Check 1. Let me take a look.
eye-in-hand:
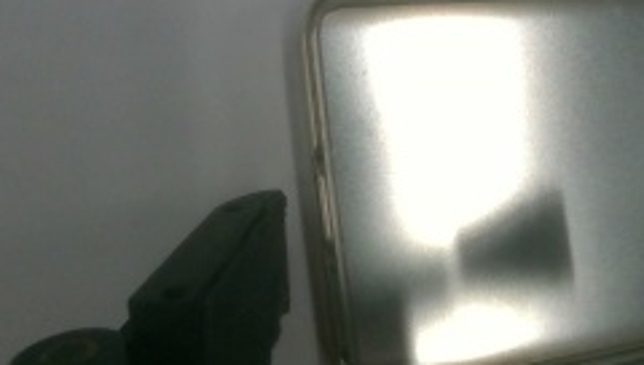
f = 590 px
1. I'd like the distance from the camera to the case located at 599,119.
12.1 centimeters
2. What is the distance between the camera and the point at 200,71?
11.3 centimeters
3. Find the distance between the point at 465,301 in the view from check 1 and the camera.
11.9 centimeters
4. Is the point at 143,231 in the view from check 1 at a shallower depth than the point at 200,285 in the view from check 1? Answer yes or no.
no
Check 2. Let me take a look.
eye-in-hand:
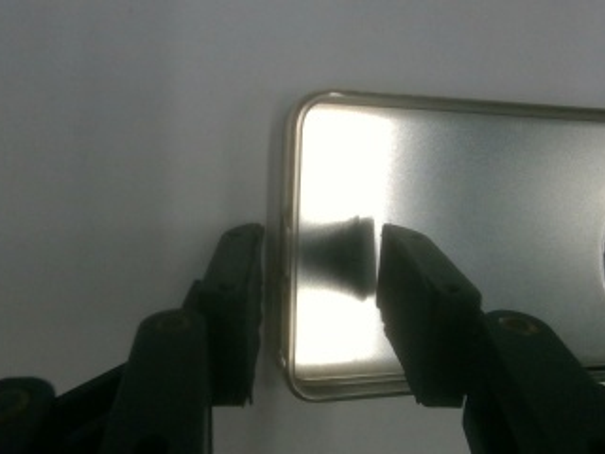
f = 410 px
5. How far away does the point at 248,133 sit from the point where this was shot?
10.6 centimeters
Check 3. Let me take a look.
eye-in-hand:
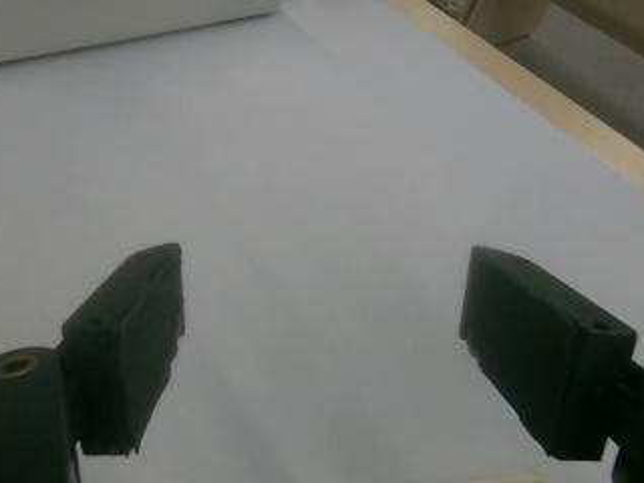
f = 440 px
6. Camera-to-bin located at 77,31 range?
27.9 centimeters
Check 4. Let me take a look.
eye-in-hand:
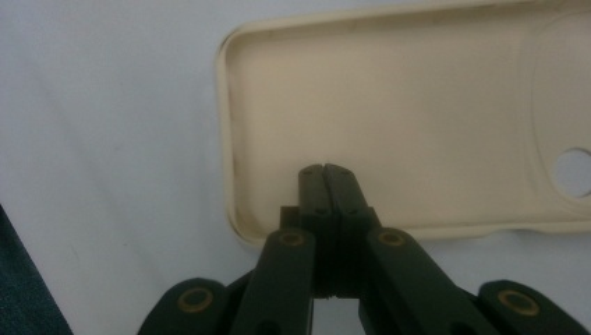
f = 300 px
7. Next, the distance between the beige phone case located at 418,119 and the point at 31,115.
15.9 centimeters
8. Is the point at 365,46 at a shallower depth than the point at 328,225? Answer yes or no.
no
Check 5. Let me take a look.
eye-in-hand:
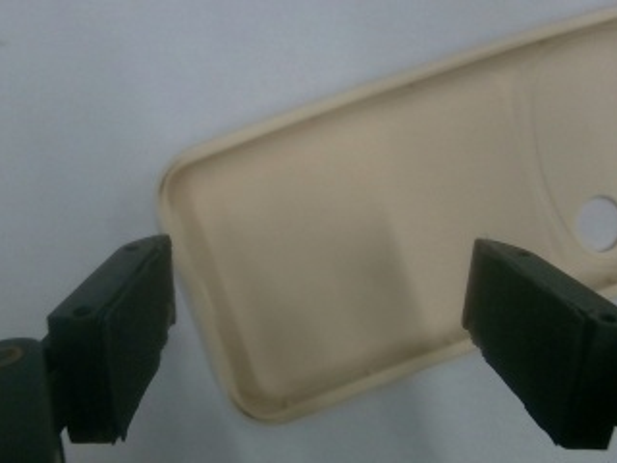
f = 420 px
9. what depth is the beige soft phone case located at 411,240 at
13.3 centimeters
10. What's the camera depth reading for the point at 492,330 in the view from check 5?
8.7 centimeters
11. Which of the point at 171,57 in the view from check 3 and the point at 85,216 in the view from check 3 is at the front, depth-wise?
the point at 85,216 in the view from check 3
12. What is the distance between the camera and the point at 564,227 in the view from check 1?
12.1 centimeters
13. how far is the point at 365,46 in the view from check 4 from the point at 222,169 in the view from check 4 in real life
7.4 centimeters
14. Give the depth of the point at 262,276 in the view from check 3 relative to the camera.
22.2 centimeters
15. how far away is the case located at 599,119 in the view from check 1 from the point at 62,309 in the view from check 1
11.3 centimeters
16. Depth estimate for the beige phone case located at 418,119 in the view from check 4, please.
11.7 centimeters
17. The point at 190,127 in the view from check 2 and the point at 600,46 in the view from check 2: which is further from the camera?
the point at 600,46 in the view from check 2
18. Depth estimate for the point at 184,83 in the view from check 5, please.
12.1 centimeters
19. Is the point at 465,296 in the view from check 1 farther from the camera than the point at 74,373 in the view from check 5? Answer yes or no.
yes
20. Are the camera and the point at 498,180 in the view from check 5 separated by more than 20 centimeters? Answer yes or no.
no
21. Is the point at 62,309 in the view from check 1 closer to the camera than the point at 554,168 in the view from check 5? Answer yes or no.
yes
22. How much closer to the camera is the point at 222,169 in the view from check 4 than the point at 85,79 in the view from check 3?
15.8 centimeters
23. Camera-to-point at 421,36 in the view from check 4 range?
11.7 centimeters
